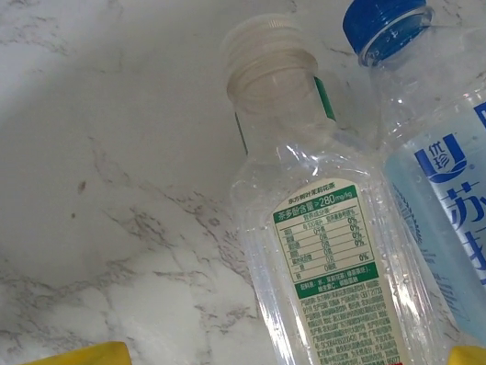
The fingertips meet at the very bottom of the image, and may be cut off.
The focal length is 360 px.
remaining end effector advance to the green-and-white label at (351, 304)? 0.023m
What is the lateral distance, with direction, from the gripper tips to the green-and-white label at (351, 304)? right: 0.020m
